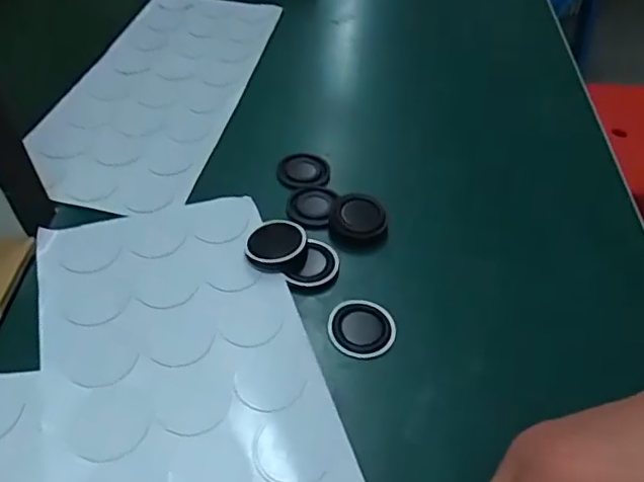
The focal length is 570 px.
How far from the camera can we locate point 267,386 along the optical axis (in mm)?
305

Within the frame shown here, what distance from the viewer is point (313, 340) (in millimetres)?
326

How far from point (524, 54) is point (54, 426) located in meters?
0.661

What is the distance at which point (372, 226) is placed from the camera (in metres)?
0.385

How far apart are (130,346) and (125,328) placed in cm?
1.3

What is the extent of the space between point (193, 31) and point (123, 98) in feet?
0.434

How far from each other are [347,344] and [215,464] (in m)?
0.096

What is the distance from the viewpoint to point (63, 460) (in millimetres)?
272

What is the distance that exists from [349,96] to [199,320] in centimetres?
49.8

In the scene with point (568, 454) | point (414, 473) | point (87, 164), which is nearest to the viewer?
point (568, 454)

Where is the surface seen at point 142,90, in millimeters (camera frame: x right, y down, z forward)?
(-156, -131, 497)

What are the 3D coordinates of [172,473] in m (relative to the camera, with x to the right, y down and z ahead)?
(-0.071, 0.110, 0.270)

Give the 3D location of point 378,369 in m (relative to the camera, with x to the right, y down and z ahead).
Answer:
(0.031, 0.071, 0.317)

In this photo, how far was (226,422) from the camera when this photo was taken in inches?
11.37

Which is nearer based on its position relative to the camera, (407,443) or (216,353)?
(407,443)

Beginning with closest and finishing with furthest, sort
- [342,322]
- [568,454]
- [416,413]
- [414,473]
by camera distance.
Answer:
[568,454] < [414,473] < [416,413] < [342,322]

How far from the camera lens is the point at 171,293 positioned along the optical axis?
346mm

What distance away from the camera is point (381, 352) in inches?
12.65

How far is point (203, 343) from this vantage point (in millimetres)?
321

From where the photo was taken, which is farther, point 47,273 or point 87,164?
point 87,164

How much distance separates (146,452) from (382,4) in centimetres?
61.7

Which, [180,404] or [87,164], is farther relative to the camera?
[87,164]

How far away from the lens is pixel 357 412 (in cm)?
29.5
